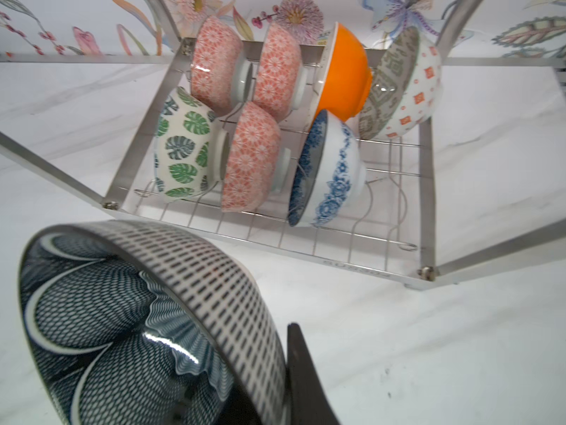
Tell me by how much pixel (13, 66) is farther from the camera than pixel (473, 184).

0.140 metres

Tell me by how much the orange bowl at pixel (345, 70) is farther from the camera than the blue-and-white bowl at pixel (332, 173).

0.043 metres

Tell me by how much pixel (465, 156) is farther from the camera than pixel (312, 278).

0.046 metres

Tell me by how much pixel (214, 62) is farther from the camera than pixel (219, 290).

0.195 metres

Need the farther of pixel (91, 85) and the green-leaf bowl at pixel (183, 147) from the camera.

Pixel (91, 85)

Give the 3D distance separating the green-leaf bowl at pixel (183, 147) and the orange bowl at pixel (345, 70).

0.178 metres

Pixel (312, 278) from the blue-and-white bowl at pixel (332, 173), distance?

0.143 metres

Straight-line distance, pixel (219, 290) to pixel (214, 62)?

0.271 metres

